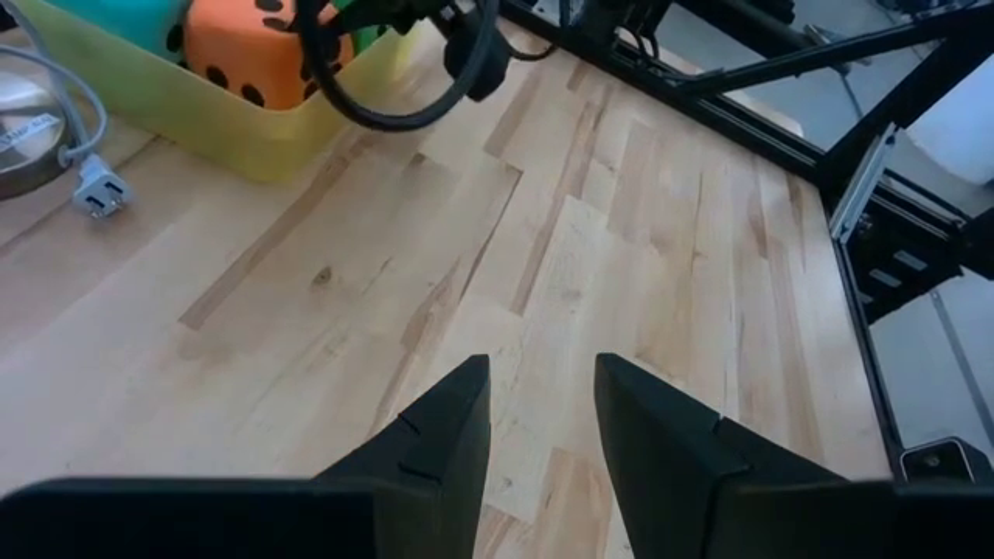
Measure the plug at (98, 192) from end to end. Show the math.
Actual size ≈ 2.9 cm
Opposite edges: (79, 173), (116, 210)
Size in pixels = √((116 - 79)² + (210 - 173)²) = 52 px
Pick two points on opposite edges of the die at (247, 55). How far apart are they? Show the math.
Actual size ≈ 7.2 cm
Opposite edges: (185, 55), (302, 55)
Size in pixels = 302 - 185 = 117 px
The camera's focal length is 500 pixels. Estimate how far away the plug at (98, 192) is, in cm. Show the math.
Depth = focal length · actual size / size in pixels = 500 · 2.9 / 52 = 27.9 cm
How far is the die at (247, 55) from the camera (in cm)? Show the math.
Depth = focal length · actual size / size in pixels = 500 · 7.2 / 117 = 30.8 cm
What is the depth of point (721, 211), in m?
0.53
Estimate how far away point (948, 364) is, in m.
2.10
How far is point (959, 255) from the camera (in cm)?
66.4
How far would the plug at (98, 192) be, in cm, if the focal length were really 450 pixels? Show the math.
Depth = focal length · actual size / size in pixels = 450 · 2.9 / 52 = 25.1 cm
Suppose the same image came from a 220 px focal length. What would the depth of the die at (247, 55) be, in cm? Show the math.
Depth = focal length · actual size / size in pixels = 220 · 7.2 / 117 = 13.5 cm
